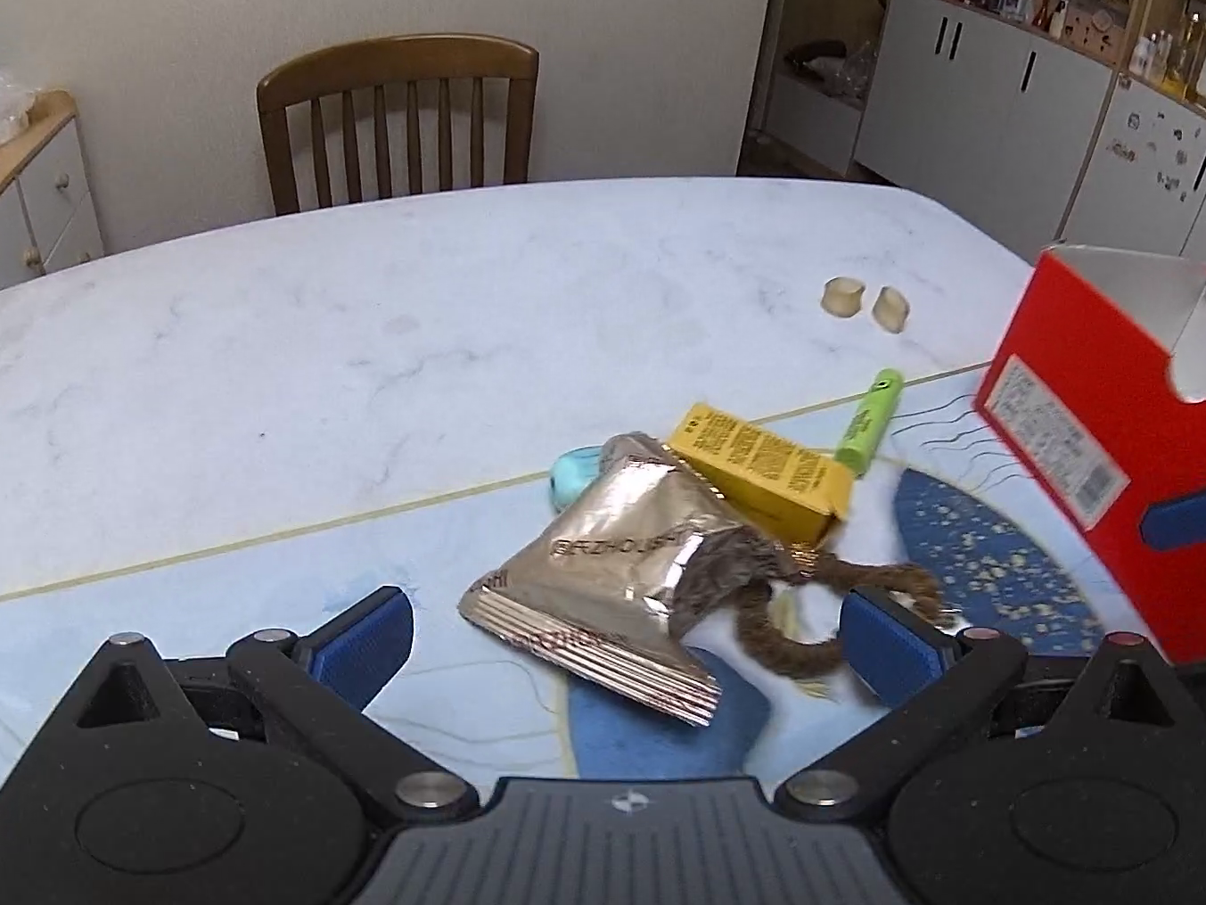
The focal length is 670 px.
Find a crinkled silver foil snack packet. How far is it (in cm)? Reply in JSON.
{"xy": [646, 553], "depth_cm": 20.7}
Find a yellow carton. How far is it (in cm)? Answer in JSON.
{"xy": [795, 492], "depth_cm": 25.4}
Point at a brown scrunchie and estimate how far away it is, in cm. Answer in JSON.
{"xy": [785, 657], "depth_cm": 22.3}
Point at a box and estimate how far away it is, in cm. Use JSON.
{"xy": [1132, 375], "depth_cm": 25.2}
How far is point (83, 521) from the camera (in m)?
0.229
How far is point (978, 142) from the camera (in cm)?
197.1
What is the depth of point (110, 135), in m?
0.765
